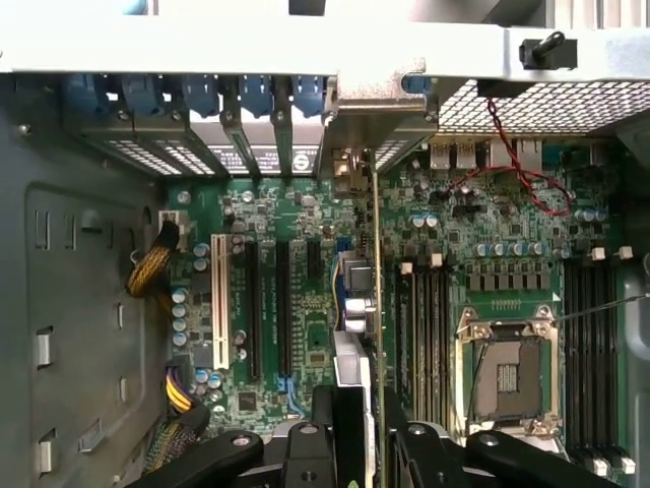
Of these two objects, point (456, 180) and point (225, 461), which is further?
point (456, 180)

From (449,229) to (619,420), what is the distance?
0.612 feet

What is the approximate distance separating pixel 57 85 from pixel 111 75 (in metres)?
0.020

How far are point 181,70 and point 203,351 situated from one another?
0.190m

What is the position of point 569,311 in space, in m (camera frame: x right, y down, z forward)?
(0.173, 0.044, 0.280)

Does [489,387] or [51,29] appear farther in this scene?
[489,387]

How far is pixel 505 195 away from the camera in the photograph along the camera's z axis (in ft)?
0.924

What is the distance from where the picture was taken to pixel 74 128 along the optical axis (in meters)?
0.154

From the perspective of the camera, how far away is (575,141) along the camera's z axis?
0.261 meters

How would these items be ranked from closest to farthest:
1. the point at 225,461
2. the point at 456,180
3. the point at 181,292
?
1. the point at 225,461
2. the point at 181,292
3. the point at 456,180

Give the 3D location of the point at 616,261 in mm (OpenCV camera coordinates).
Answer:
(200, 9, 270)

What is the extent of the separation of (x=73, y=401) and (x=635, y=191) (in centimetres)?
35.4

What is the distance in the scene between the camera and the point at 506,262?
0.282 m

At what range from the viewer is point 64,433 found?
153 mm

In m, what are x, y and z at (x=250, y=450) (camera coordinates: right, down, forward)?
(-0.018, 0.049, 0.096)

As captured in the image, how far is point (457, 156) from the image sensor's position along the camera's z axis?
26.3cm

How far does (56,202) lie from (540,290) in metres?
0.293

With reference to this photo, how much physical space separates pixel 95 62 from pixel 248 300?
0.572 feet

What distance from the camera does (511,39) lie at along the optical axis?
125mm

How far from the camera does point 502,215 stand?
0.281 meters

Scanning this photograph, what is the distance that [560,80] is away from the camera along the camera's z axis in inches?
5.03

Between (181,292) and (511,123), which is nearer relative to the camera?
(511,123)

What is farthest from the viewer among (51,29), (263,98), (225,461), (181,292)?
(181,292)
